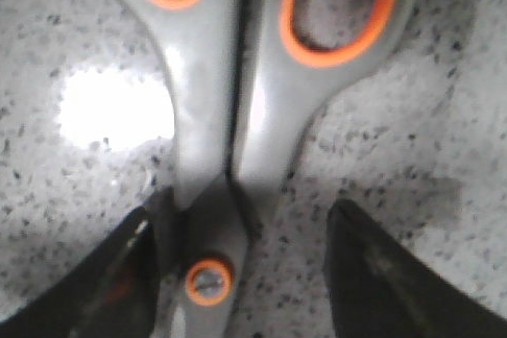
Does the direction the gripper faces take it within 2 cm of the scissors at (x=246, y=105)?
(1) No
(2) Yes
Answer: 1
please estimate depth for the scissors at (x=246, y=105)
(1) 2.9 cm
(2) 11.3 cm
(3) 5.7 cm
Answer: 2
